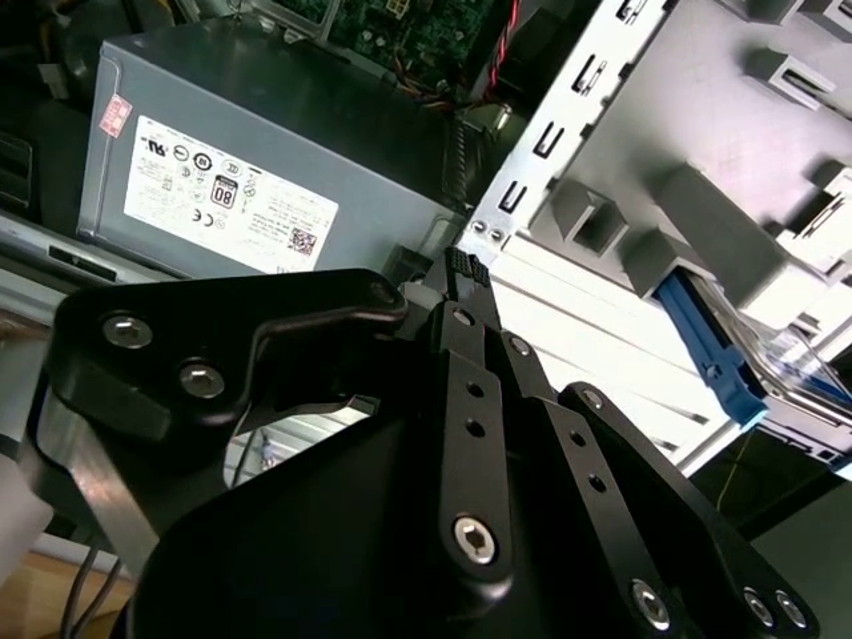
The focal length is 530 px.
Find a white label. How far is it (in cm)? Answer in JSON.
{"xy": [191, 189], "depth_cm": 20.3}
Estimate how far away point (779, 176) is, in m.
0.338
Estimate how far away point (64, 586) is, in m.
0.910
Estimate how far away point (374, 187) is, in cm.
19.9
